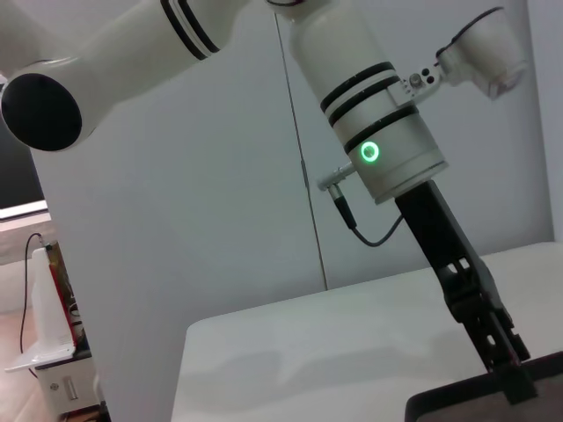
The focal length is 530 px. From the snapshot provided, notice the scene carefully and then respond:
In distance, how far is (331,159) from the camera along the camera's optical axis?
811 mm

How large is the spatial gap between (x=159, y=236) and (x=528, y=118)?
0.591 meters

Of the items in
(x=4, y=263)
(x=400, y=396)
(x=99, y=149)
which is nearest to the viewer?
(x=400, y=396)

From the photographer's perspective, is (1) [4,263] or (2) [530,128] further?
(1) [4,263]

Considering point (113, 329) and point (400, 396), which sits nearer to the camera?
point (400, 396)

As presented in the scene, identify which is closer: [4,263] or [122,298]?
[122,298]

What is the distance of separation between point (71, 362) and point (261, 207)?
1606 mm

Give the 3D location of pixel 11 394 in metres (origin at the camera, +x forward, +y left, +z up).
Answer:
(2.444, 1.253, -0.827)

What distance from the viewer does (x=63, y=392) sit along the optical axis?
2.102 m

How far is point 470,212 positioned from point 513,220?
7.2cm

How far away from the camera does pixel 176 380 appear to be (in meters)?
0.848

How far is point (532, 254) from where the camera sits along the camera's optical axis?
80.8 centimetres

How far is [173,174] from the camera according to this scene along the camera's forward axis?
79.3 cm

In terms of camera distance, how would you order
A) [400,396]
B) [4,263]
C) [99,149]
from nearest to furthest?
[400,396] → [99,149] → [4,263]

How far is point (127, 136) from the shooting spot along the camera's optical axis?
2.546 ft

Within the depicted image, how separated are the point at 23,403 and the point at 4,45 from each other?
2.349 m

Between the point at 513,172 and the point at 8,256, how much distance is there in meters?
4.375

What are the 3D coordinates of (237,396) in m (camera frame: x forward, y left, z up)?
(0.569, 0.053, -0.195)

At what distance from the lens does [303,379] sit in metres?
0.576

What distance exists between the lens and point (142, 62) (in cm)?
42.0

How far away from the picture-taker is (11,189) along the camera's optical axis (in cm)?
429.2

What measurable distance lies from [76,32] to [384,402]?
0.617 m

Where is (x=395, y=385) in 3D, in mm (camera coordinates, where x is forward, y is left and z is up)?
(532, -107, -172)
